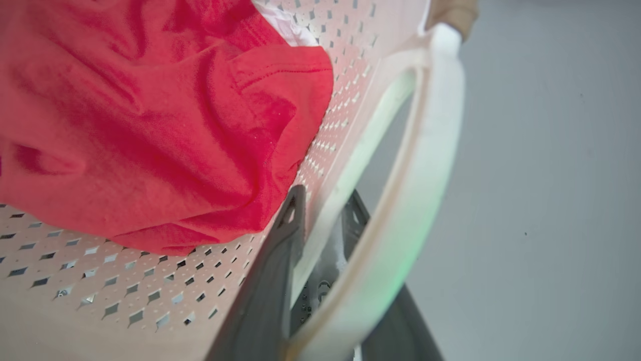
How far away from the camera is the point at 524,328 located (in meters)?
0.393

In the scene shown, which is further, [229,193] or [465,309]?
[465,309]

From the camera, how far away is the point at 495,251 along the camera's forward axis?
1.305 feet

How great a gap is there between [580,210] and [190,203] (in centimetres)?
59.0

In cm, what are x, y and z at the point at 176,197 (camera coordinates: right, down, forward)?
(-9.1, 1.3, 15.9)

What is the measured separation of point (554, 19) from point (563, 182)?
0.875ft

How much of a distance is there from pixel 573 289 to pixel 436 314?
0.806 feet

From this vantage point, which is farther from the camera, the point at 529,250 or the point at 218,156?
the point at 529,250

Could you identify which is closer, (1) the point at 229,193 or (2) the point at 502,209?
(1) the point at 229,193

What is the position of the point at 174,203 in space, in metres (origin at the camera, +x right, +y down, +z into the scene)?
(-0.092, 0.017, 0.157)

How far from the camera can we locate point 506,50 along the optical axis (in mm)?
384

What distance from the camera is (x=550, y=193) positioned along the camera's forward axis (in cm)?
40.7

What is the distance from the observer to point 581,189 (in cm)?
40.9

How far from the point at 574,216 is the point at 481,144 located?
21.6cm

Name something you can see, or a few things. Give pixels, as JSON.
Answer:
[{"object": "white cloth", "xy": [288, 25]}, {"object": "red garment", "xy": [150, 126]}, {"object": "wall", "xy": [125, 301]}]

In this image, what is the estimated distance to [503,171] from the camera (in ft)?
1.310

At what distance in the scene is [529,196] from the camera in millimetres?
405

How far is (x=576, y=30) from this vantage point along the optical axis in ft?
1.235
